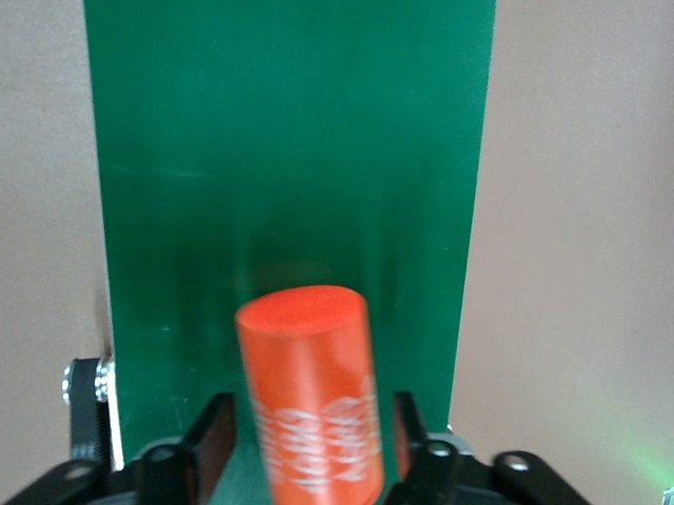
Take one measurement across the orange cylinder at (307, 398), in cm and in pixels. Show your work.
Real size: about 4.3 cm
Edges: (253, 404), (375, 391)
Size in pixels = sqrt((375 - 253)^2 + (404 - 391)^2) = 123 px
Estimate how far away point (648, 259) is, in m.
0.321
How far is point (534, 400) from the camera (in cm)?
32.0
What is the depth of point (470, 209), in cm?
17.8
